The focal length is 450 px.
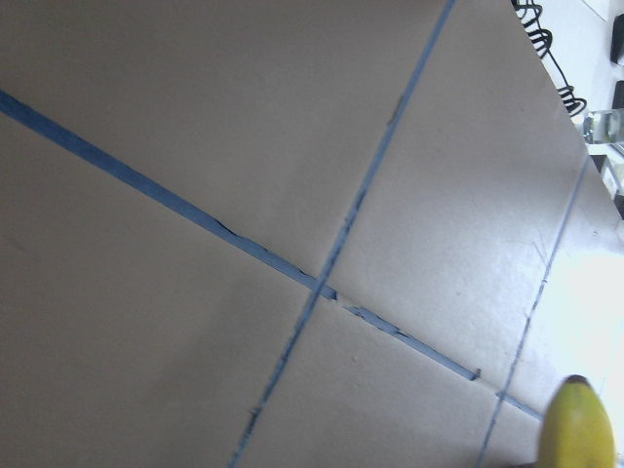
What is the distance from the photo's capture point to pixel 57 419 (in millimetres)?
257

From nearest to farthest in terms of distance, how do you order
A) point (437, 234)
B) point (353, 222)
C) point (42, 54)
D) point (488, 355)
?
1. point (42, 54)
2. point (353, 222)
3. point (437, 234)
4. point (488, 355)

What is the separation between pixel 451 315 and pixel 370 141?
0.719ft

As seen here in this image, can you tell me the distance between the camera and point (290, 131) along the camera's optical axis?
1.107 feet

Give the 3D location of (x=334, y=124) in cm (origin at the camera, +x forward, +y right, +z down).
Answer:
(36.4, 1.8, -9.0)

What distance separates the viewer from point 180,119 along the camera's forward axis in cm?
28.6

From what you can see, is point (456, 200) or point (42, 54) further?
point (456, 200)

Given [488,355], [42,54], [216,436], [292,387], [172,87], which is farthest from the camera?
[488,355]

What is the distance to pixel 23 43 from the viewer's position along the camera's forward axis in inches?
9.10

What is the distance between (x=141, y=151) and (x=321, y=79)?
5.98 inches

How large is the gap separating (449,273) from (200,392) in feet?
0.945

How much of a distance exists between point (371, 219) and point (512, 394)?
363mm

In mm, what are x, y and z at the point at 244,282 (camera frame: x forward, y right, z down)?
(325, -49, 33)

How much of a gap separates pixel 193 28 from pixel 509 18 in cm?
38.5

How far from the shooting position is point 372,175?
1.297ft

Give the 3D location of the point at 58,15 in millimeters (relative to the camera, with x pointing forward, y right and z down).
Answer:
(239, -135, -118)

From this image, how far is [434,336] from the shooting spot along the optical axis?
1.557ft

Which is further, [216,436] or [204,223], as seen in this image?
[216,436]

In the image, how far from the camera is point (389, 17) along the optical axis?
1.280 feet

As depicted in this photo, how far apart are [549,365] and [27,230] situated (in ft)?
2.222

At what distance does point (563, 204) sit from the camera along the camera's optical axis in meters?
0.635

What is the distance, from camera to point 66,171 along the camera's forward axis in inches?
9.78
